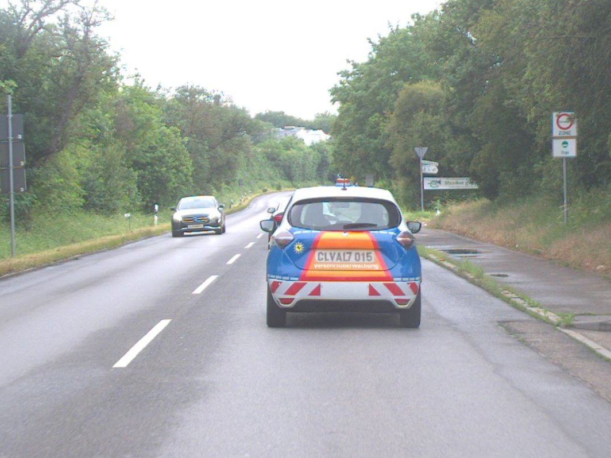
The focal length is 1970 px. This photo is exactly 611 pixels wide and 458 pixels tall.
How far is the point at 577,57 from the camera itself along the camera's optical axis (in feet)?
123

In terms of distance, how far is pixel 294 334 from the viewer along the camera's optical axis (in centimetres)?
2046

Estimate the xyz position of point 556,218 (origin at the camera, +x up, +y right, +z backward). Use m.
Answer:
(0.27, 6.32, -49.46)

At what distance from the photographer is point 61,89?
6636 centimetres

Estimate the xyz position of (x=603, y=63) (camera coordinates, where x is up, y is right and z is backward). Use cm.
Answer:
(307, 557, -3663)

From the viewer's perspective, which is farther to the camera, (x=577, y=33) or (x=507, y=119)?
(x=507, y=119)

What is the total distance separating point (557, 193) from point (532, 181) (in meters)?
1.57

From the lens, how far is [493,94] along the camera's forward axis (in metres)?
62.5

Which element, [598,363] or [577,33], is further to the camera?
[577,33]

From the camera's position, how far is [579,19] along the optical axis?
3791cm

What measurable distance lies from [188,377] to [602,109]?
25431 millimetres

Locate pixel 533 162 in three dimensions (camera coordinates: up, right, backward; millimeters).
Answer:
(1993, 6903, -59620)

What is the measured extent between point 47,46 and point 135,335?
4902 centimetres

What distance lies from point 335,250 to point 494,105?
38.7 metres

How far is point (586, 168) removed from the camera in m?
48.8

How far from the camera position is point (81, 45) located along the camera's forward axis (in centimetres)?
6903

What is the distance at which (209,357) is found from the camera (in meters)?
17.8

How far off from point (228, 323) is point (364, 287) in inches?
91.2

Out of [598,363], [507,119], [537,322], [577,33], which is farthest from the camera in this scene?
[507,119]

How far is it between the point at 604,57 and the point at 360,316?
1762 cm

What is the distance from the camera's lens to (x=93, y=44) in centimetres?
6650

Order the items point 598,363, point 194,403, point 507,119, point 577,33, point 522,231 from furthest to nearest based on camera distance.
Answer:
point 507,119 → point 522,231 → point 577,33 → point 598,363 → point 194,403
